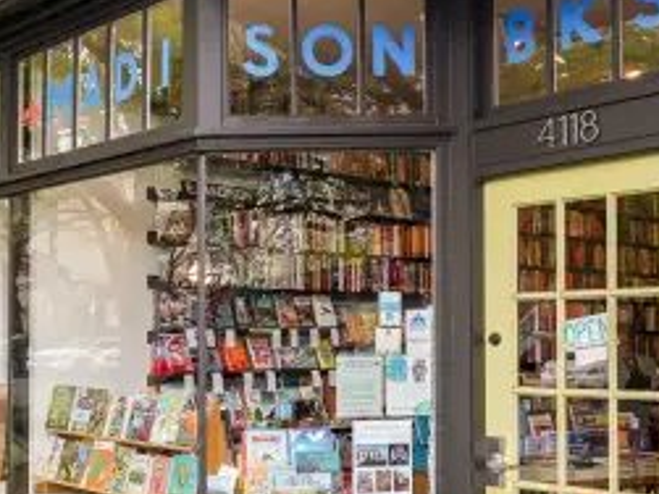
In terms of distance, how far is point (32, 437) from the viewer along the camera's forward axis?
7.11 meters

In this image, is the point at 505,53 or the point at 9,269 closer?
the point at 505,53

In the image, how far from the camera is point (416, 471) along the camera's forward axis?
5.79 meters

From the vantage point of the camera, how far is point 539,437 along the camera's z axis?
18.0 feet

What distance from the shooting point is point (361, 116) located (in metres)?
5.77

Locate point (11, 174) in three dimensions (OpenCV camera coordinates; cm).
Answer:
(-198, -45, 717)

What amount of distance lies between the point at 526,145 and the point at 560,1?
676 millimetres

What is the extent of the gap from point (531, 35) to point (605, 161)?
0.77 metres

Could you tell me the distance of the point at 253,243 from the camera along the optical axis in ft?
19.6

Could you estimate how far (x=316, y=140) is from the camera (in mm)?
5759

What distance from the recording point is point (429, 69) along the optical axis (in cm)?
584

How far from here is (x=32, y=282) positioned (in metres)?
7.24

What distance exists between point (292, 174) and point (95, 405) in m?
2.02

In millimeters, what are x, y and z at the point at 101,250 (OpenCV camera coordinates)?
(-1362, 23, 6897)

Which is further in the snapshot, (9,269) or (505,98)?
(9,269)

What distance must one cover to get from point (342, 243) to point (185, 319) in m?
0.91

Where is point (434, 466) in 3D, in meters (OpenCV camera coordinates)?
(0.51, 1.07, 5.75)

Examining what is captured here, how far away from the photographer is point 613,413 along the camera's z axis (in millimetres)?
5188

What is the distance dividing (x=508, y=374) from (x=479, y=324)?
0.93 feet

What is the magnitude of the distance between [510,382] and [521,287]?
1.47 ft

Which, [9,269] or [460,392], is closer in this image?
[460,392]
